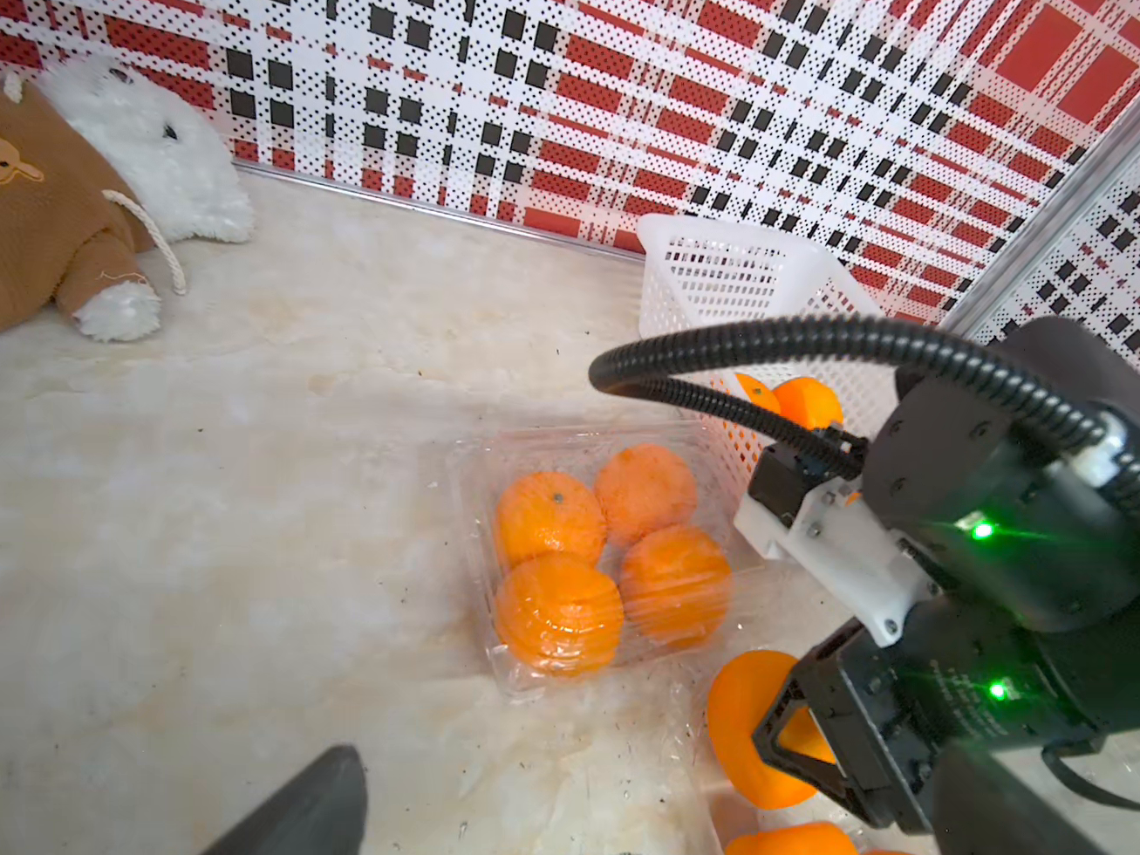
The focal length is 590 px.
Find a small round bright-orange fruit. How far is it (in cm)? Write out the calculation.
Pixel: (648, 489)
Edge pixels: (627, 448), (660, 528)
Span in pixels = √((660 - 627)² + (528 - 448)²) = 87 px
True span ≈ 5.6 cm
Distance from the camera = focal length · true span / span in pixels = 590 · 5.6 / 87 = 38.0 cm
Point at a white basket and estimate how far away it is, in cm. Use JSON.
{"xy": [723, 270], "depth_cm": 63.1}
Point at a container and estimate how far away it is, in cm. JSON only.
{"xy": [496, 460], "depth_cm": 44.2}
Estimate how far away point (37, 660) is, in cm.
27.1
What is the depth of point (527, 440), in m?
0.465
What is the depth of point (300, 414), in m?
0.401
